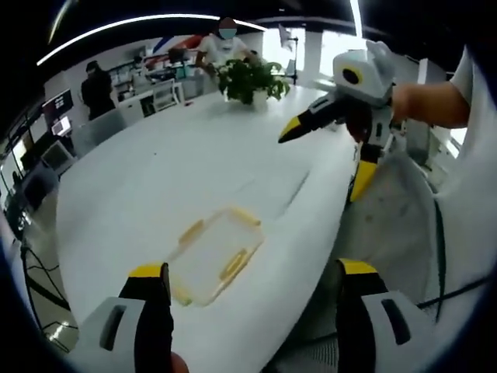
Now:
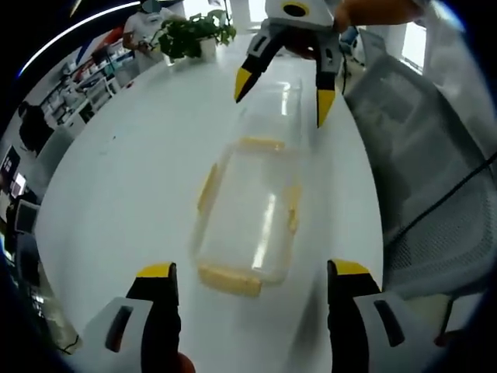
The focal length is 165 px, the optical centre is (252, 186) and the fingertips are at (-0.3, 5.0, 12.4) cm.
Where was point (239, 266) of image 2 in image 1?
[187, 287]
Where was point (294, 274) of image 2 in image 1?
[215, 307]
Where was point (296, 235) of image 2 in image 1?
[228, 285]
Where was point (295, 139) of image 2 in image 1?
[277, 216]
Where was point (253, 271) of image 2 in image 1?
[193, 294]
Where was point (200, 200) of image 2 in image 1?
[182, 237]
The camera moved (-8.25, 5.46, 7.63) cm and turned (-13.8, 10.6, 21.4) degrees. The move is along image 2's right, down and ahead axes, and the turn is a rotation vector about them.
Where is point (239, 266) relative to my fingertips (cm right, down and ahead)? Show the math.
Same point in image 1: (187, 287)
Lens distortion: too large to triangulate
Estimated depth ≈ 15.8 cm
Right of the camera ≈ -1.3 cm
Down from the camera ≈ 8.3 cm
From the fingertips = (right, down, depth) - fingertips = (-1.3, 8.3, 15.8) - (-0.3, 5.0, 12.4) = (-1.0, 3.3, 3.4) cm
Would the fingertips close on that exact spot? no
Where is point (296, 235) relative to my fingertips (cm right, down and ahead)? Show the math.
Same point in image 1: (228, 285)
Lens distortion: noticeable, but triangulation still works here
Without the rotation = (228, 285) rotated by (13.8, -10.6, -21.4) degrees = (229, 246)
Parallax in x = 229 - 296 = -67 px
Pixels from centre = 229 - 252 = -23 px
Depth = (focal length * move right - pixels from centre * move ahead) / parallax = (165 * (-8.25) - (-23) * 7.63) / (-67) = (-1361.25 - (-175.49)) / (-67) = -1185.76 / (-67) = 17.7 cm
Right of the camera ≈ 4.9 cm
Down from the camera ≈ 5.4 cm
From the fingertips = (right, down, depth) - fingertips = (4.9, 5.4, 17.7) - (-0.3, 5.0, 12.4) = (5.2, 0.4, 5.3) cm
Would the fingertips close on that exact spot? no
